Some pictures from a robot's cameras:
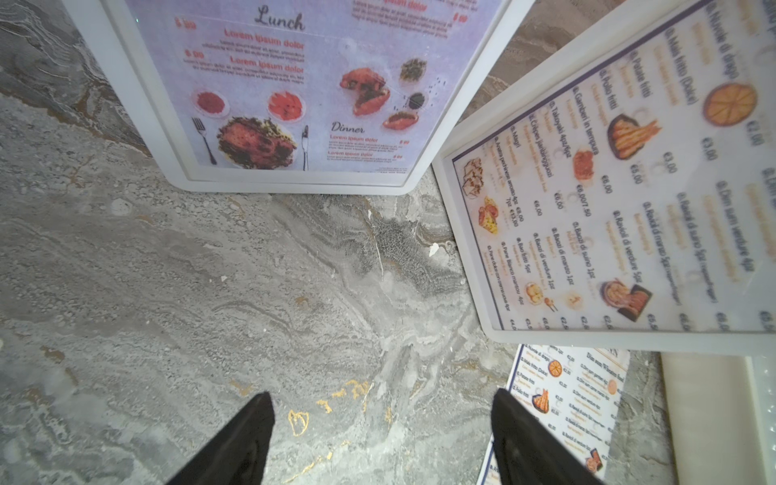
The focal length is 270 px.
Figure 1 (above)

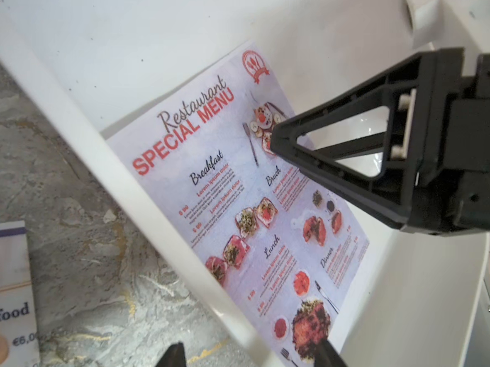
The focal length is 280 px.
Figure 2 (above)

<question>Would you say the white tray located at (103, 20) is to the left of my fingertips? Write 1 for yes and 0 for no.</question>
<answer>1</answer>
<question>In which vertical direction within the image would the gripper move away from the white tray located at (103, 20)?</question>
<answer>Down</answer>
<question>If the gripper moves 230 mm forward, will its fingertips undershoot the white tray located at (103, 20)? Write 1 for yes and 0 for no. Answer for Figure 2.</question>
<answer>0</answer>
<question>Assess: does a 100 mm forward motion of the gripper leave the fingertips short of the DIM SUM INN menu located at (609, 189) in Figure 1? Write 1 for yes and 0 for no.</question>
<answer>0</answer>
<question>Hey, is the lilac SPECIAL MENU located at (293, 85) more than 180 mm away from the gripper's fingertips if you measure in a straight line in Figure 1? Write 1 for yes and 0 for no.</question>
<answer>0</answer>
